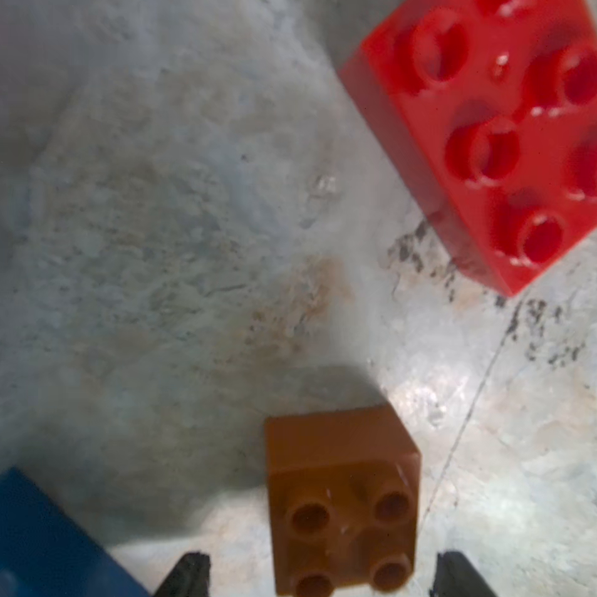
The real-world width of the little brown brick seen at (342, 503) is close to 3.0 cm.
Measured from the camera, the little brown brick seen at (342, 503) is 8.6 cm away.
